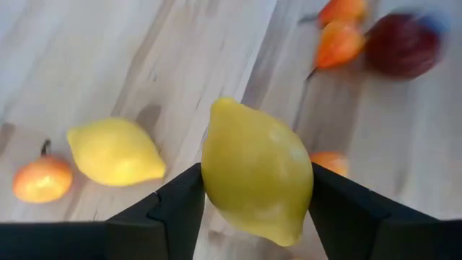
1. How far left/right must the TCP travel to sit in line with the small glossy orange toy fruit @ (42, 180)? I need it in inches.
Left by 5.4 in
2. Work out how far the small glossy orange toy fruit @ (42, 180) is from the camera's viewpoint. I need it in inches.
5.9 in
